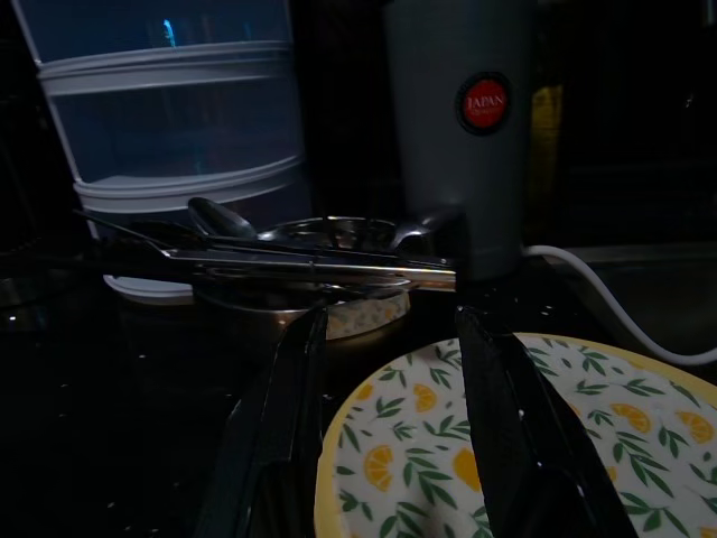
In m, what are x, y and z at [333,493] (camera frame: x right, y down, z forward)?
(-0.011, 0.099, 0.198)

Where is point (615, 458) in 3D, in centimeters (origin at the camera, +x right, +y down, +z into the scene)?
(12.0, 8.8, 20.8)

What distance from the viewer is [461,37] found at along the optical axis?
34.3 cm

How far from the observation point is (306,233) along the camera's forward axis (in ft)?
1.30

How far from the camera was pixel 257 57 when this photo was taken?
39.4 cm

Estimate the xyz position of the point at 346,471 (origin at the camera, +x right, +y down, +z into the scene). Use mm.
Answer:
(-6, 95, 211)

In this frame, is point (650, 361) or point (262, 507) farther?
point (650, 361)

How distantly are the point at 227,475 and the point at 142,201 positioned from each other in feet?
1.25

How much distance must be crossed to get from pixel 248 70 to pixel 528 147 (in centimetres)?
25.8

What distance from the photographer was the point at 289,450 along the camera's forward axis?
0.216 ft

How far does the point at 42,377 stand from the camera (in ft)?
1.12

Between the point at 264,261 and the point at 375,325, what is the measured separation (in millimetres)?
82

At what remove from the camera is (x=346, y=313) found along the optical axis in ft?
0.91

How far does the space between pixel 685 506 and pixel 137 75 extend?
0.44 metres

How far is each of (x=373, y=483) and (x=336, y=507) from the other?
0.077 feet

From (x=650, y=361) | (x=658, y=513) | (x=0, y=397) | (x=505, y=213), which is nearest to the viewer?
(x=658, y=513)

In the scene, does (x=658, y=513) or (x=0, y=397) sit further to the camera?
(x=0, y=397)

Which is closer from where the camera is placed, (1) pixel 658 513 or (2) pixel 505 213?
(1) pixel 658 513

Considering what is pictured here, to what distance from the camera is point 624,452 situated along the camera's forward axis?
212 mm

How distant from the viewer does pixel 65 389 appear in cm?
32.5

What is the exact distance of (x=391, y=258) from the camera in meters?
0.28

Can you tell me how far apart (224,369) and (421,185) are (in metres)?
0.23

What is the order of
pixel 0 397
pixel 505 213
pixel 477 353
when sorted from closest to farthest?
pixel 477 353 → pixel 0 397 → pixel 505 213
